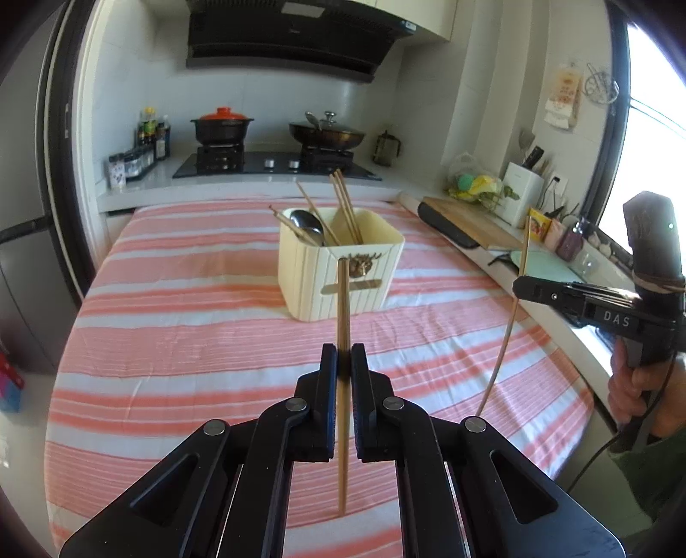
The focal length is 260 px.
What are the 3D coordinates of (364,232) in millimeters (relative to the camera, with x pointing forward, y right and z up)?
(447, 40, 88)

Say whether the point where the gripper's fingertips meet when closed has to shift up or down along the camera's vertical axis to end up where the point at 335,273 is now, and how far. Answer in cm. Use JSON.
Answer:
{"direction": "up", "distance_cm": 4.9}

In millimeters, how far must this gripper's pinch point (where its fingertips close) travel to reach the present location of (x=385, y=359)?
239

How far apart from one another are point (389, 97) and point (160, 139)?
117.2cm

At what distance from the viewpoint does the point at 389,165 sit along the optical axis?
1287 mm

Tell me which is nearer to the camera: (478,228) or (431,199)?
(478,228)

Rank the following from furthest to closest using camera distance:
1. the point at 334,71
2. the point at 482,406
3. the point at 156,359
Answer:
the point at 334,71 → the point at 482,406 → the point at 156,359

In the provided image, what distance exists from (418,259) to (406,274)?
85 millimetres

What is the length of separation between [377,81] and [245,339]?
141.9cm

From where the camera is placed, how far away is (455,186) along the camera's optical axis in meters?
0.976

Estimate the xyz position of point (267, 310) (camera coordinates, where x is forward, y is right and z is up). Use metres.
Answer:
(0.386, -0.110, -0.039)

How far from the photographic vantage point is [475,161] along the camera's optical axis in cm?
93.7

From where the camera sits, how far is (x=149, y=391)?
0.233m

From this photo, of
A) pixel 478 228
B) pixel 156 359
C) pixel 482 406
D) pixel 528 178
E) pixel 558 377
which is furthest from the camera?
pixel 528 178

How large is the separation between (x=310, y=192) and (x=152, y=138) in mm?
778

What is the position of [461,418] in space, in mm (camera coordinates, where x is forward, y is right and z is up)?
(285, 156, -173)

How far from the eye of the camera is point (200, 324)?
335 mm

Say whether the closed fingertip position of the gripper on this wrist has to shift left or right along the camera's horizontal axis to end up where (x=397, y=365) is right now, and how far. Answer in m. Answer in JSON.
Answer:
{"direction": "right", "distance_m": 0.078}

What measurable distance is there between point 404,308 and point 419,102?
43.42 inches

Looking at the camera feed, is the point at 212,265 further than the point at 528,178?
No

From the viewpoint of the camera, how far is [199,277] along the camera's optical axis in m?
0.409

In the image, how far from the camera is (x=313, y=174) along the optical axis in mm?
851

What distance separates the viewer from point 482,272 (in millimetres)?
621

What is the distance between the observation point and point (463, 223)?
26.48 inches

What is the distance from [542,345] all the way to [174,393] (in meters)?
0.630

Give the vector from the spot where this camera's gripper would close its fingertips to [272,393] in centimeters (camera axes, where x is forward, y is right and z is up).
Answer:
(14.9, -7.8, -9.1)

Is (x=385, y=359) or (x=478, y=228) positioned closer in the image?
(x=385, y=359)
